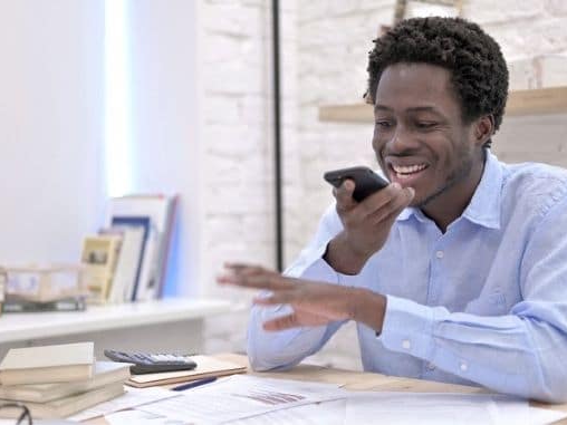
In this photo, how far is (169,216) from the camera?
9.12 feet

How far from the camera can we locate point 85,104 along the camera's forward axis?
2.83 meters

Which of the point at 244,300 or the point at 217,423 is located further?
the point at 244,300

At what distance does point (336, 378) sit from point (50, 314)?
112 centimetres

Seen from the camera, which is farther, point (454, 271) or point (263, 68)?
point (263, 68)

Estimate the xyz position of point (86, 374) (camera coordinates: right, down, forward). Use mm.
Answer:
(-264, 217, 1340)

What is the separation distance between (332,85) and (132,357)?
143 centimetres

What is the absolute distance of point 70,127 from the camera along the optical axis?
2799 millimetres

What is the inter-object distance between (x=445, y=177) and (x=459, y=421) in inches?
19.7

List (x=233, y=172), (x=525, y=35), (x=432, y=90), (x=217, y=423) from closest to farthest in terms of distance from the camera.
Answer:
(x=217, y=423) → (x=432, y=90) → (x=525, y=35) → (x=233, y=172)

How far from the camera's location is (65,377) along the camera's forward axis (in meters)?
1.34

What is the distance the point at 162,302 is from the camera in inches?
106

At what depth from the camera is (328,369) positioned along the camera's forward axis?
1671mm

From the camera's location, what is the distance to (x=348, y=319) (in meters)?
1.40

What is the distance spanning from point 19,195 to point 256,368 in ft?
4.13

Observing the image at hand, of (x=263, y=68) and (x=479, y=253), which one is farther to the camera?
(x=263, y=68)

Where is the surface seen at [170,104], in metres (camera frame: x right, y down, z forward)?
(-0.32, -0.31, 2.84)

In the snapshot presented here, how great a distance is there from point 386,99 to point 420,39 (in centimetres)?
12

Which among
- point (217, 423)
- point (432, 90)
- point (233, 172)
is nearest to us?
point (217, 423)

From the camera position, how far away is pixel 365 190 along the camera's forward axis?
4.88 ft

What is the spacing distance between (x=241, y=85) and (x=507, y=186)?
135 centimetres

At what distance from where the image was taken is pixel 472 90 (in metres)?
1.63

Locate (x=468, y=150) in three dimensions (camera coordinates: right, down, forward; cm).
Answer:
(31, -10, 166)
